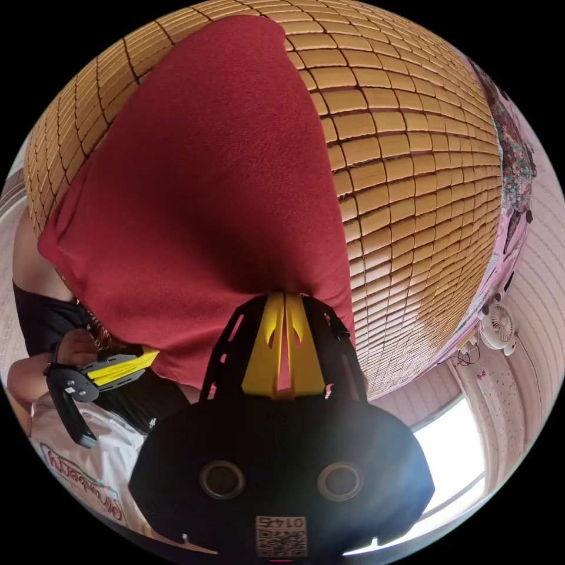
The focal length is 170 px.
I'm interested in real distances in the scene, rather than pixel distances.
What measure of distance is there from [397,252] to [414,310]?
17.5cm

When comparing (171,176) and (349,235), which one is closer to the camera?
(171,176)

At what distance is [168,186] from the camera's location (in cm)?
9.2

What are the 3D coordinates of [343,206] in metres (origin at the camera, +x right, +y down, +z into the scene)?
(0.061, -0.082, 0.149)

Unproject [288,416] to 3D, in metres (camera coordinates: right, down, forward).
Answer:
(0.002, 0.041, 0.044)

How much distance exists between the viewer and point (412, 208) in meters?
0.156

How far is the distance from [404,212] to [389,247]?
0.050m

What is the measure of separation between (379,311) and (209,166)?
1.008ft

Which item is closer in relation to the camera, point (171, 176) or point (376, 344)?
point (171, 176)

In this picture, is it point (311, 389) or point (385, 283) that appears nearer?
point (311, 389)

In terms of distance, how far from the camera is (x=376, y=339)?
1.044ft

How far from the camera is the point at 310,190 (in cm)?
11.0

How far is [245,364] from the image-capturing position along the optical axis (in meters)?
0.068

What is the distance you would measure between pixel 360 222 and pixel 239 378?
0.180m

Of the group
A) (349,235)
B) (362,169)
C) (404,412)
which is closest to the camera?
(362,169)

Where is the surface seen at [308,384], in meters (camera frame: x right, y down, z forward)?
(0.010, 0.039, 0.061)

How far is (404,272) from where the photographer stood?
0.216m

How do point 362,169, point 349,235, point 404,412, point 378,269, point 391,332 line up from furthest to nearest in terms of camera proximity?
point 404,412, point 391,332, point 378,269, point 349,235, point 362,169

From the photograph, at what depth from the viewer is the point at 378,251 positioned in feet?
0.614

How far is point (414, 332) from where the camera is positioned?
0.341 meters

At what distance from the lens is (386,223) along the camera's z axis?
165mm

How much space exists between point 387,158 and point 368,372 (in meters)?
0.550

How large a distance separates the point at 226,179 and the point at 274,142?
0.042 meters
